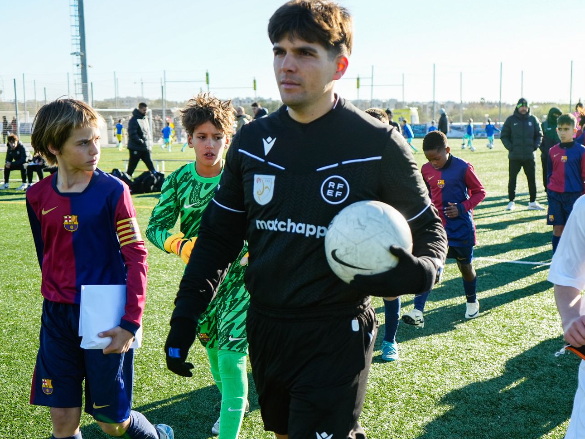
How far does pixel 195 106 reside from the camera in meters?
4.24

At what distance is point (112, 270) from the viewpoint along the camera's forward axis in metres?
3.27

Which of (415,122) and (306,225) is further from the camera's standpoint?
(415,122)

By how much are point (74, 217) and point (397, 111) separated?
42400 millimetres

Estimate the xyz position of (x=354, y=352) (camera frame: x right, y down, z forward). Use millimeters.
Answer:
(224, 482, 2369)

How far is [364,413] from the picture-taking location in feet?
14.6

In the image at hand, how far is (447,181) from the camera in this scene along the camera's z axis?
20.6ft

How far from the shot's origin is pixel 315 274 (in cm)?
231

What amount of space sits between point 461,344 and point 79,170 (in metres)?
3.78

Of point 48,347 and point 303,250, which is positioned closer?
point 303,250

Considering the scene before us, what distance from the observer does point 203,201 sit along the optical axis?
412cm

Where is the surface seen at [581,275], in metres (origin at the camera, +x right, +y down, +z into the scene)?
(1.11, 0.21, 2.44)

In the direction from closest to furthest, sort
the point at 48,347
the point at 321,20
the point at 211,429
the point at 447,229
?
the point at 321,20, the point at 48,347, the point at 211,429, the point at 447,229

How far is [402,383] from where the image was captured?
4920 millimetres

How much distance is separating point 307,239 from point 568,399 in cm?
316

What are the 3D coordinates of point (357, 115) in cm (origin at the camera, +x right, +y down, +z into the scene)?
(24, -38, 240)

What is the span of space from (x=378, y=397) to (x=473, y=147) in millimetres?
35833

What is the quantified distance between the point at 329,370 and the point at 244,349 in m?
1.51

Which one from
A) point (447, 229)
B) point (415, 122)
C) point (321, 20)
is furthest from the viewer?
point (415, 122)

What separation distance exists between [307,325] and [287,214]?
0.40 metres

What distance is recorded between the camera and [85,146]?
328 cm

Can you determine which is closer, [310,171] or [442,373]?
[310,171]

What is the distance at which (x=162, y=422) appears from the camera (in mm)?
4435
